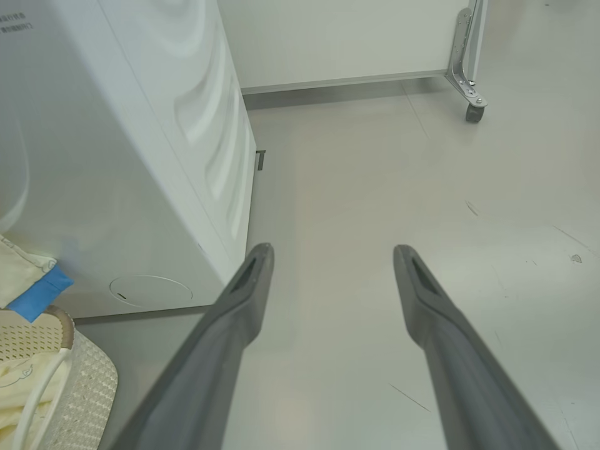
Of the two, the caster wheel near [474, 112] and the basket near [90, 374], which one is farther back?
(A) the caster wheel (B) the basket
A
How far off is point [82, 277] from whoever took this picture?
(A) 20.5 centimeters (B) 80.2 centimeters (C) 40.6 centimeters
C
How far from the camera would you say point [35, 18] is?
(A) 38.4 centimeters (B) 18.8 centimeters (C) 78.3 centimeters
B
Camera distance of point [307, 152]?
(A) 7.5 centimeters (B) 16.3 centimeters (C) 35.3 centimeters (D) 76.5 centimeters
D
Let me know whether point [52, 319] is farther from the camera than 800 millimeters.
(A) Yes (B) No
B
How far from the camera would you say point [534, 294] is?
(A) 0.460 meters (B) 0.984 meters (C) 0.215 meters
A
